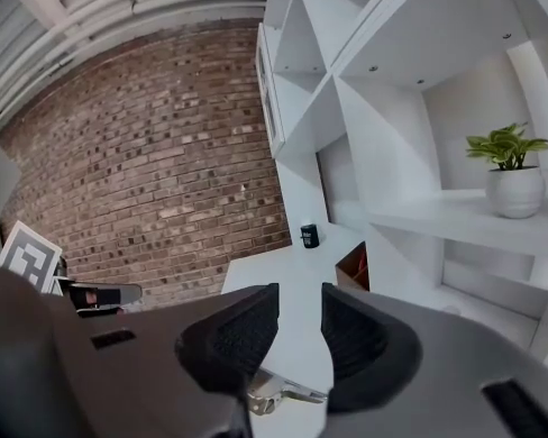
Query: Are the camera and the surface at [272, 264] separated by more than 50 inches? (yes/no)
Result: no
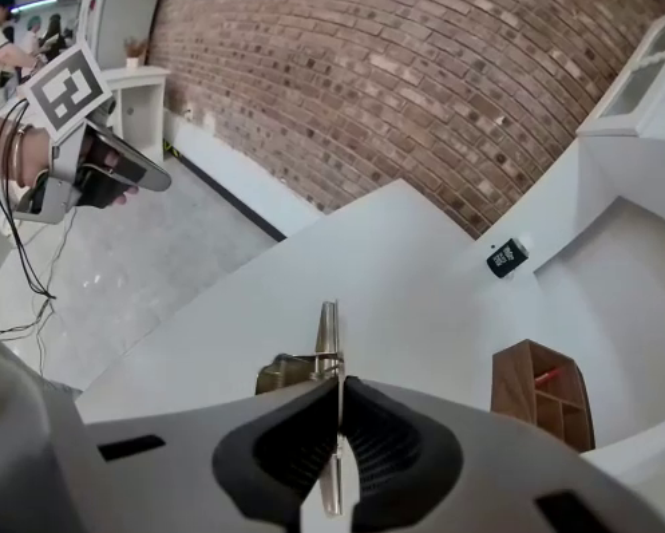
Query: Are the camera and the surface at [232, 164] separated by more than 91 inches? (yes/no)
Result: no
